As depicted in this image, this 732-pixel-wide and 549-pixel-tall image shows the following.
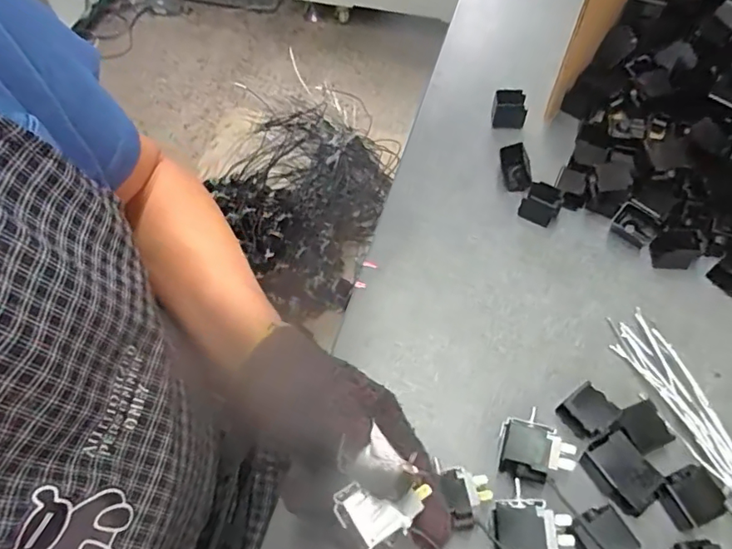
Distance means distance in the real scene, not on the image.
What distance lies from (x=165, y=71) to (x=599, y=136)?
6.135 ft

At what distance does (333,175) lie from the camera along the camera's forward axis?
1364 millimetres

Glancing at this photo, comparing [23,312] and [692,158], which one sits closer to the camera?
[23,312]

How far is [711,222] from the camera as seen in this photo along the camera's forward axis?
0.52 metres

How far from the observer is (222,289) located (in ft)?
1.34

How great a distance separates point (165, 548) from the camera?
0.32 meters

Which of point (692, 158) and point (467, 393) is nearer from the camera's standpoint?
point (467, 393)

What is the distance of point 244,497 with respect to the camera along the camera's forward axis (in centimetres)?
45.5

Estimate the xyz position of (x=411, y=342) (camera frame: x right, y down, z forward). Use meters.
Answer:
(0.045, 0.068, 0.522)

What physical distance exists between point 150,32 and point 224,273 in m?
2.11

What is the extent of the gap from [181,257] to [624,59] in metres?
0.57

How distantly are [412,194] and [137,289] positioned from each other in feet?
1.20

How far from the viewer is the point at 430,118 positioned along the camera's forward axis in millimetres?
667

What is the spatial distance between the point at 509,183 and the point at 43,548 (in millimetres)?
531

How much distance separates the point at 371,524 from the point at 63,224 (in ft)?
0.79

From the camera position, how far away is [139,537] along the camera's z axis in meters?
0.29

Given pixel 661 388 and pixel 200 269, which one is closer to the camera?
pixel 200 269

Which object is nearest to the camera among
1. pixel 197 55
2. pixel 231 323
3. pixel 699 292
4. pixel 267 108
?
pixel 231 323

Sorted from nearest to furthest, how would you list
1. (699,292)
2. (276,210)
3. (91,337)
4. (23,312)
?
(23,312) < (91,337) < (699,292) < (276,210)

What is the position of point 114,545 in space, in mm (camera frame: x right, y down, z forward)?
(-134, 145, 280)

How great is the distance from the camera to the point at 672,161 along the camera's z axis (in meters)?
0.54

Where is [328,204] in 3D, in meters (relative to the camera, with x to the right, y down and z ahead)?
(-0.099, -0.185, 1.376)

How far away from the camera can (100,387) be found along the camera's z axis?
0.28m
